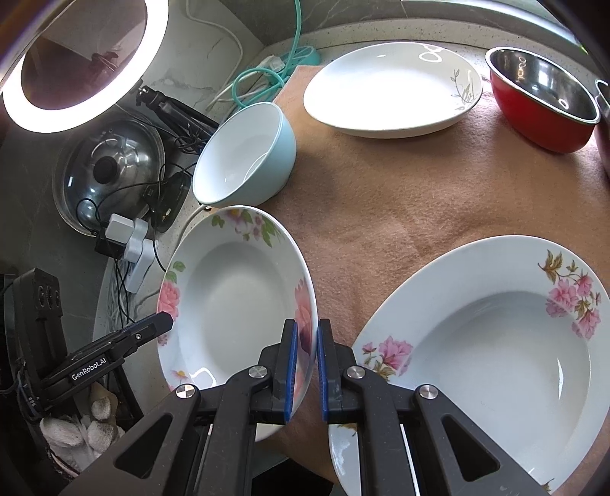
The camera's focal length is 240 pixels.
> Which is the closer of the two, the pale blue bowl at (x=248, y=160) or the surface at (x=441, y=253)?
The surface at (x=441, y=253)
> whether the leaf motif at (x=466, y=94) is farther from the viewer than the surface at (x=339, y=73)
No
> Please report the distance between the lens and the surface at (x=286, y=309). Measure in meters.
Approximately 0.149 meters
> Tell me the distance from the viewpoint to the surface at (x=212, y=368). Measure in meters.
Approximately 0.178 meters
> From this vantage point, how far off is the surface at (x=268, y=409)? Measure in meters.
Approximately 0.066 meters
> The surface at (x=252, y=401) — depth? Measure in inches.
Approximately 2.7 inches
